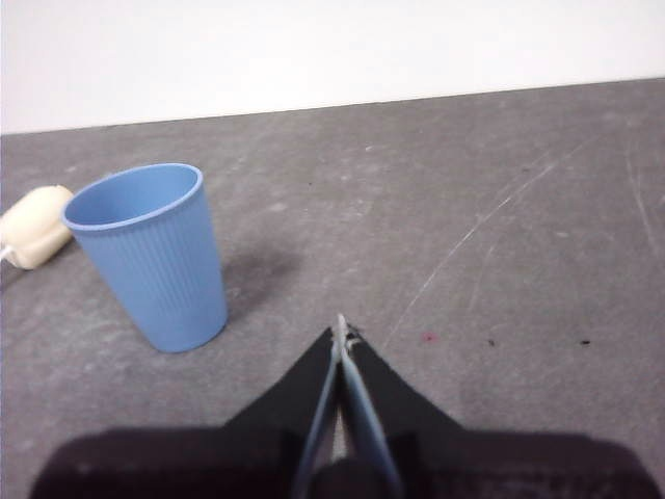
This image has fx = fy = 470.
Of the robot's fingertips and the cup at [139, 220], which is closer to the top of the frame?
The cup at [139, 220] is closer to the top edge than the robot's fingertips.

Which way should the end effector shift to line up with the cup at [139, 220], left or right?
The answer is left.

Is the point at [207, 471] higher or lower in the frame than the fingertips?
In the frame, the point at [207, 471] appears lower than the fingertips.

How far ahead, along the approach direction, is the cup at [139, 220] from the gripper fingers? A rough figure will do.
It's 12 centimeters.

